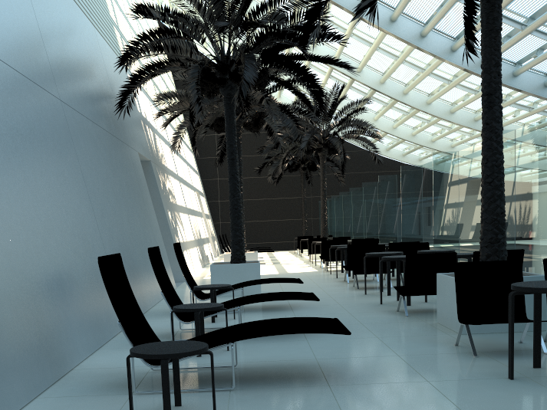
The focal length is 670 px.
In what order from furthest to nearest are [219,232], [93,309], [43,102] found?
[219,232] → [43,102] → [93,309]

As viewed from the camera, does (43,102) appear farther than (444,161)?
No

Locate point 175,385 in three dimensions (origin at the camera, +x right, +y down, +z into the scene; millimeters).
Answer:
(-744, 1364, 4912)

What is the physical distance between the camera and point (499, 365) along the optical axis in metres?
5.97

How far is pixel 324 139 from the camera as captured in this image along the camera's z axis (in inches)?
1075

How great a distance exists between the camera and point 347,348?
7.08m

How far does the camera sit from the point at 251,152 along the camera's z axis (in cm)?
3868

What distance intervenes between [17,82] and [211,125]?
12.2m

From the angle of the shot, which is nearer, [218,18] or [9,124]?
[9,124]

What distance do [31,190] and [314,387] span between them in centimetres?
366

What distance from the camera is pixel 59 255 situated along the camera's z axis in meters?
7.22

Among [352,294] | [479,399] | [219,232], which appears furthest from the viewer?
[219,232]

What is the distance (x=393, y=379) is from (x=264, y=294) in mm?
3385

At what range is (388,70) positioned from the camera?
24672 mm

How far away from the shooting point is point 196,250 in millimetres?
23524

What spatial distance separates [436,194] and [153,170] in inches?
302

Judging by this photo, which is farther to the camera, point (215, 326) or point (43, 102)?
point (215, 326)

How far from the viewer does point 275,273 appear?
19.3m

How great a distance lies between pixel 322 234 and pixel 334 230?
132 inches

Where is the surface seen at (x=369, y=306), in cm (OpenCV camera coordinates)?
(155, 163, 1074)

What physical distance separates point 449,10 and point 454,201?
6475 mm

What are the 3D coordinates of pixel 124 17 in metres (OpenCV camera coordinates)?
(-4.58, -5.68, 21.56)

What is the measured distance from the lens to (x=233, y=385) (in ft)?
17.5
